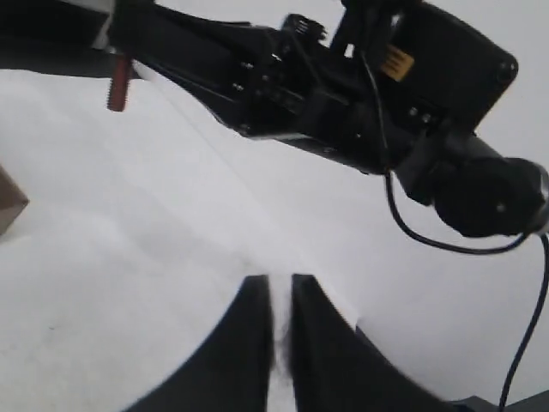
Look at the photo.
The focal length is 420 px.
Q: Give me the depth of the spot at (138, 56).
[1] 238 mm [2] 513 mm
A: 1
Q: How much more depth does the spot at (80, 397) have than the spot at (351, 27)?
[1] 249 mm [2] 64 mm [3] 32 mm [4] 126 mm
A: 2
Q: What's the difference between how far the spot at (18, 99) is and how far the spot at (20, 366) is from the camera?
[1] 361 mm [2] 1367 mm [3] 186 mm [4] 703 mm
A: 3
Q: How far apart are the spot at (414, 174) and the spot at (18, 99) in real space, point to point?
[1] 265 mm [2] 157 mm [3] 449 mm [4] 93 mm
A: 3
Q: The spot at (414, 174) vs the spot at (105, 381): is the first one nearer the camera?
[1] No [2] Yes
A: 2
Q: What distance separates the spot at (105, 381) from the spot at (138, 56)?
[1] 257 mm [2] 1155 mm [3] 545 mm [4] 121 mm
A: 1
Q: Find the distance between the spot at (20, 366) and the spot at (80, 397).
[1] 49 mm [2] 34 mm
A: 1
